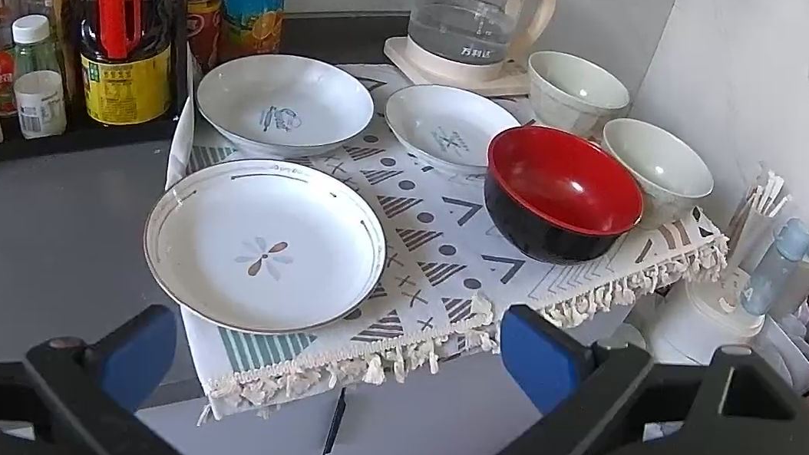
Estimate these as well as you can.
Which side edge, right or left, could the red bowl @ (x=563, y=201) reach only after the longer sideways trip?
A: right
B: left
Answer:
B
If arms enter from the left and right edges of the photo and the nearer arm always does the grasp, should the left arm take the big plate @ (x=266, y=243)?
A: no
B: yes
Answer:
B
After a top-bottom mirror of this image, would the big plate @ (x=266, y=243) sit in the left or right half?
A: left
B: right
Answer:
A
